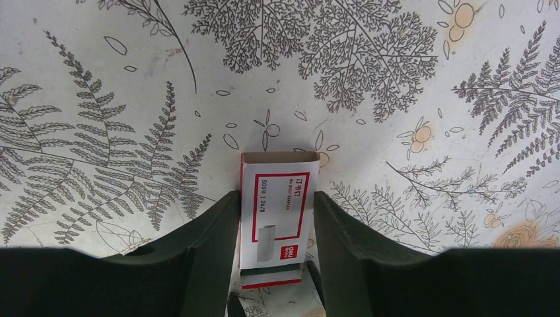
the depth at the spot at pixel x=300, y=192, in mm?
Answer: 146 millimetres
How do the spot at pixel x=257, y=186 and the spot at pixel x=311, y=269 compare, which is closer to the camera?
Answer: the spot at pixel x=257, y=186
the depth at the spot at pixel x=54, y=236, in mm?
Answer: 137 millimetres
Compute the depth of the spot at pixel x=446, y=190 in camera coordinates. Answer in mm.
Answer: 183 millimetres
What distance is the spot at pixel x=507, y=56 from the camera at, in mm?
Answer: 147 millimetres
